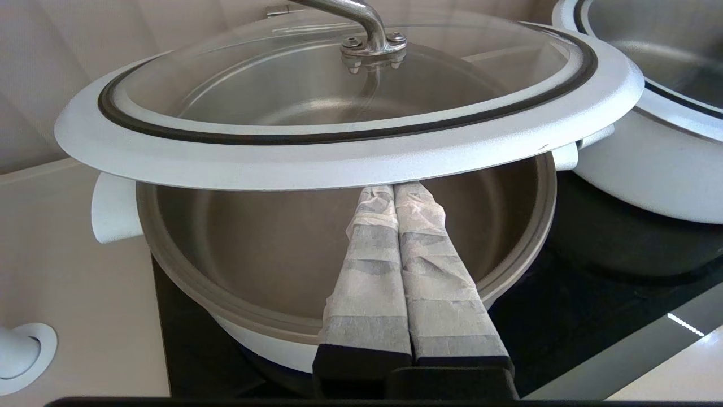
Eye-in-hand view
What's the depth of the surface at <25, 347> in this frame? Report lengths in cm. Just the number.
30.0

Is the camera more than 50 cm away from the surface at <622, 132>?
no

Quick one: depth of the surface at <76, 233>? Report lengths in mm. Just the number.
380

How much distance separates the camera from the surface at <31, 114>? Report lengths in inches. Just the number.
15.3

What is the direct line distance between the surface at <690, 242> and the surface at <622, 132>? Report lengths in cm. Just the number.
14.3

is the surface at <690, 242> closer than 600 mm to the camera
yes

